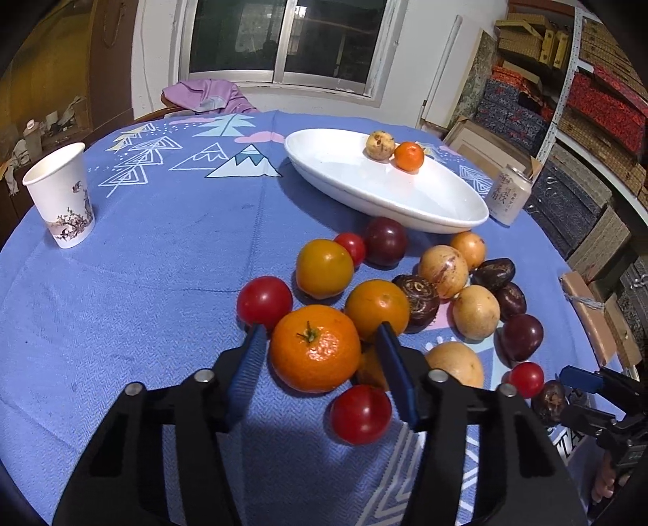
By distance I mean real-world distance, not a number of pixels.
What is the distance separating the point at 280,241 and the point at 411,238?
0.422 ft

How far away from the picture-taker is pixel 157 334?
0.12 m

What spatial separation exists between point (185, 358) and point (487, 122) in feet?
5.87

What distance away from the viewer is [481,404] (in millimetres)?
61

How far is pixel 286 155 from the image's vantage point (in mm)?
315

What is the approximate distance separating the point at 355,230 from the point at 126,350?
0.21m

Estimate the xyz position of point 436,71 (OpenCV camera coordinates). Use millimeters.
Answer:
(695, -1163, 1016)

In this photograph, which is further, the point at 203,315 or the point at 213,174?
the point at 213,174

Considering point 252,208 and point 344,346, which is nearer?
point 344,346

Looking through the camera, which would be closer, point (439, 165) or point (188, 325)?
point (188, 325)

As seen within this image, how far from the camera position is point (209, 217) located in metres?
0.20

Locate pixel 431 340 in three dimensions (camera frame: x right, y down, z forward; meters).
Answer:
(0.079, 0.052, 0.158)

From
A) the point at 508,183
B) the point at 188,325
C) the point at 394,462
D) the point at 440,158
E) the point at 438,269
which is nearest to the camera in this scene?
the point at 394,462

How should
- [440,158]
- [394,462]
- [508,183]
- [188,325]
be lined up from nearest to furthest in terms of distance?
[394,462] < [188,325] < [508,183] < [440,158]

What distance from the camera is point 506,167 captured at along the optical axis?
0.29m

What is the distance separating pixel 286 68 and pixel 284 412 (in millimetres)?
1497

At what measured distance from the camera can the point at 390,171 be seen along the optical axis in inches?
12.95

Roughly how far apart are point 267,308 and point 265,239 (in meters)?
0.08

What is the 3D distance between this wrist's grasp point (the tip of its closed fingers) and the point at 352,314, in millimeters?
20

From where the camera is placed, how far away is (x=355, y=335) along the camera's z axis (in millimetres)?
117

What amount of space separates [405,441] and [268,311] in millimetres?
107

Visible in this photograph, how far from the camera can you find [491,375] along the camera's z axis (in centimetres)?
14.1

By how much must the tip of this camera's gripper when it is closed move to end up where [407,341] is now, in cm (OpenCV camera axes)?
(5.9, 1.5, 2.5)

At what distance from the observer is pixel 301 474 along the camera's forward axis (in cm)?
9.0

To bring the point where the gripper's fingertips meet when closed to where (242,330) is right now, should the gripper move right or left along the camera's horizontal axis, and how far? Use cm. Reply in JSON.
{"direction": "left", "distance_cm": 4.5}

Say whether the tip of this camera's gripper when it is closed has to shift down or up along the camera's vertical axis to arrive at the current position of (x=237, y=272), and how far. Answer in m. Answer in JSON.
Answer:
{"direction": "up", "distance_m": 0.031}

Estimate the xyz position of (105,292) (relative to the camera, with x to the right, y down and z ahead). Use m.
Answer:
(-0.156, 0.019, 0.131)
